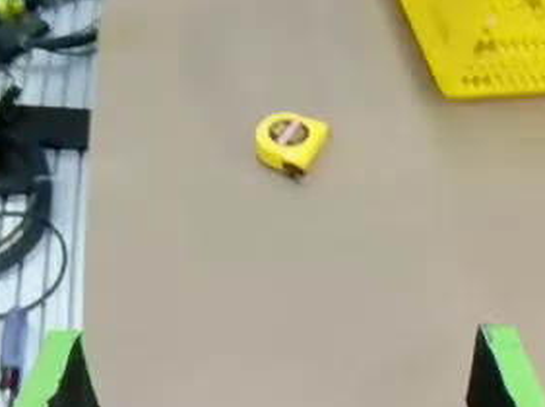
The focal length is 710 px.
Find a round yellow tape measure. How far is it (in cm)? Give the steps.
Pixel: (291, 140)
Endpoints: (256, 127), (317, 153)
Span in the image = √((317 − 256)² + (153 − 127)²) = 66 px
Real span ≈ 6.2 cm
Depth = focal length × real span ÷ span in the image = 710 × 6.2 ÷ 66 = 66.7 cm
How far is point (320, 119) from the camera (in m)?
0.70
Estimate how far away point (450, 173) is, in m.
0.66
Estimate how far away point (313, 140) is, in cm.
64.5
